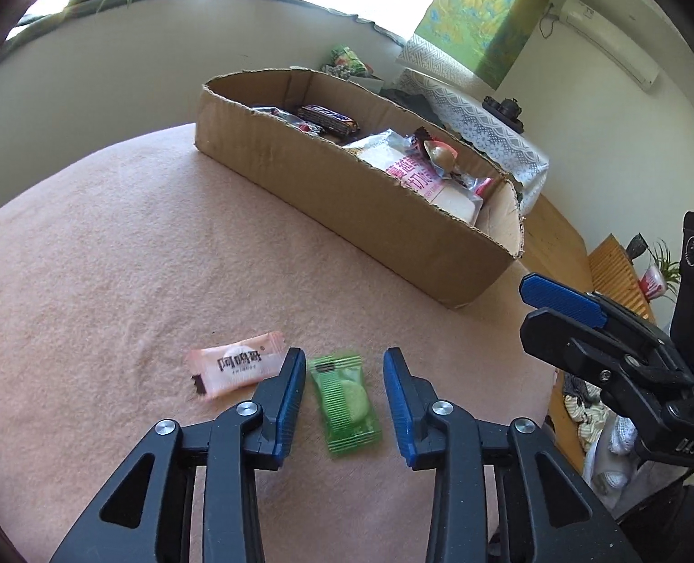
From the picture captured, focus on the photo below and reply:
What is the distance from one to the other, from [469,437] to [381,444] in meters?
0.066

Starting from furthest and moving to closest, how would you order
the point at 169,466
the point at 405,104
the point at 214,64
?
the point at 405,104 > the point at 214,64 > the point at 169,466

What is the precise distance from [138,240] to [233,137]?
9.4 centimetres

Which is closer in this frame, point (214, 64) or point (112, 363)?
point (112, 363)

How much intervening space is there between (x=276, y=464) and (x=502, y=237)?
0.658 ft

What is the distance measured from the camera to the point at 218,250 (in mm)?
149

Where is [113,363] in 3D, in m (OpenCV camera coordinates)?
(-0.109, 0.038, 0.092)

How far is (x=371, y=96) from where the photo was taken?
25.7cm

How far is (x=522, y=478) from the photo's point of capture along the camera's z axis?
4.5cm

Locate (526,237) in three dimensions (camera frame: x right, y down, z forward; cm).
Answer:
(77.6, -19.2, 101.6)

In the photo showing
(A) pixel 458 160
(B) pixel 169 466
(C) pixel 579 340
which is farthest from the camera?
(A) pixel 458 160

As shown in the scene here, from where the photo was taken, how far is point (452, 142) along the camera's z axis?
0.253 metres

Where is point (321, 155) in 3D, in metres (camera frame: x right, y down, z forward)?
(-0.014, -0.070, 0.143)

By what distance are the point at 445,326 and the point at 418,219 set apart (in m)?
0.074

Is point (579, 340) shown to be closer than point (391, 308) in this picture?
Yes

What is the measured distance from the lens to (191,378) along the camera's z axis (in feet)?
0.345

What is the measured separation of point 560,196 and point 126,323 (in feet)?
8.164

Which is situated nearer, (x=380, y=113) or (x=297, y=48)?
(x=380, y=113)

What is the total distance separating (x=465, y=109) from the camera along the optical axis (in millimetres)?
853

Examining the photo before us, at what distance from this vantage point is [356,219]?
168 millimetres

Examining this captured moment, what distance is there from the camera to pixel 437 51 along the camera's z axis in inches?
34.13

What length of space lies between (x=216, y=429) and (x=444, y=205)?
0.627 ft

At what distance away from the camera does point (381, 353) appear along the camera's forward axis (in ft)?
0.479
